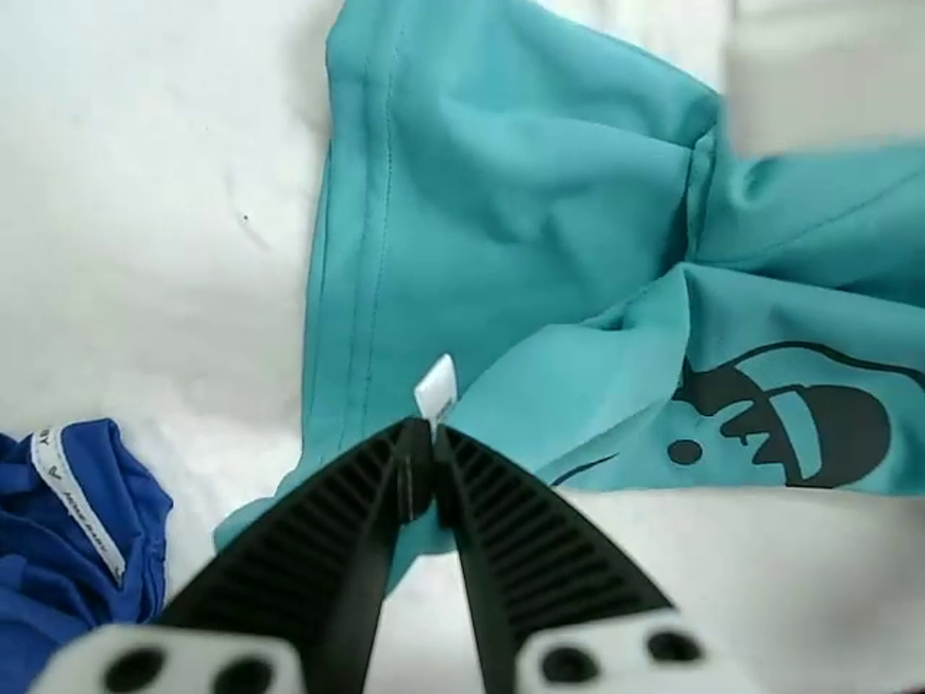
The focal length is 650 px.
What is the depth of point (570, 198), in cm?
21.6
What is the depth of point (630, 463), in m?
0.234
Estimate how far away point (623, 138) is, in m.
0.210
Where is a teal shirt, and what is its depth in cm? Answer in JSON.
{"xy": [769, 365], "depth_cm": 21.9}
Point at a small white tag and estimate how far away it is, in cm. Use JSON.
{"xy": [49, 461], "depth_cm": 23.4}
